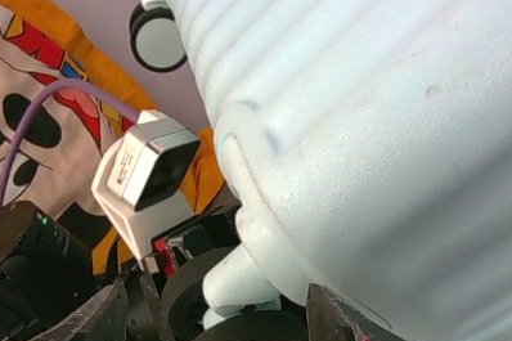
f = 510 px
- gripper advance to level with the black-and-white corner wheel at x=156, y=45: 332 mm
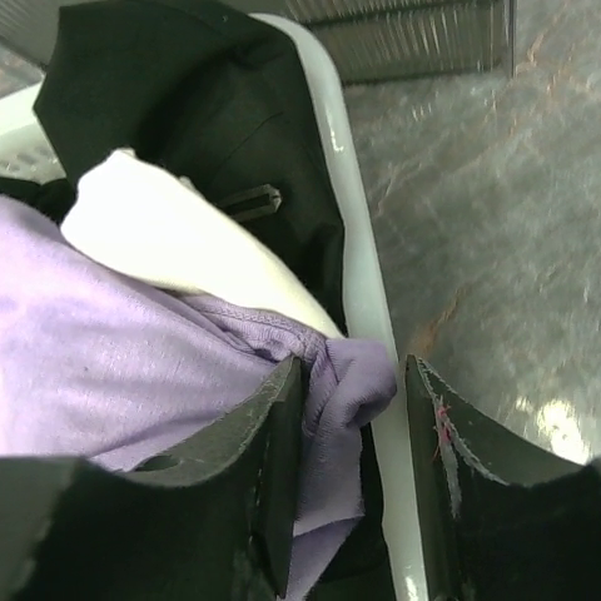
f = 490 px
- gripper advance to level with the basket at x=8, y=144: 100 mm
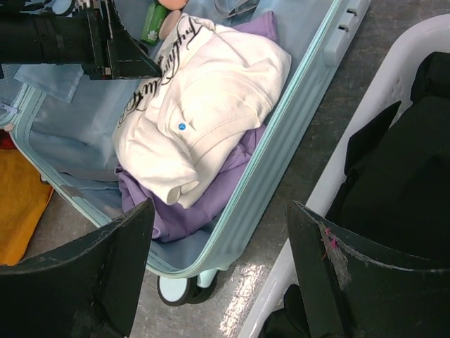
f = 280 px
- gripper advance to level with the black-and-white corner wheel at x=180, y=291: 15 mm
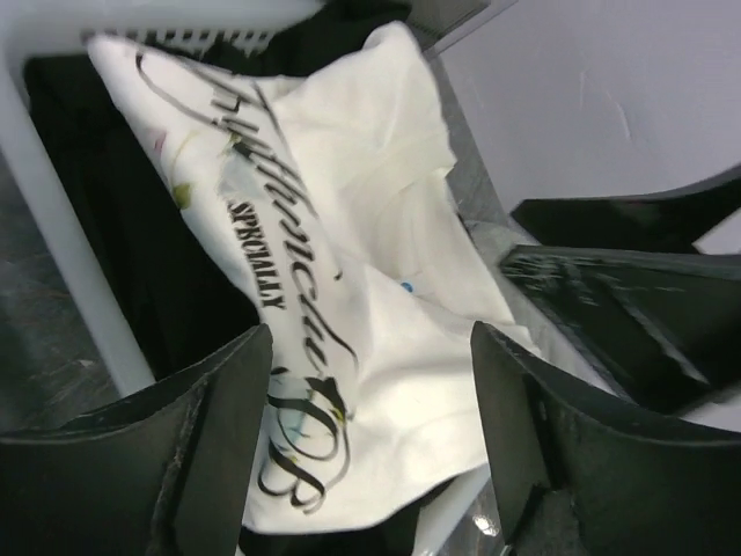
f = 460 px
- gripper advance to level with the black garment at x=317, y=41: 198 mm
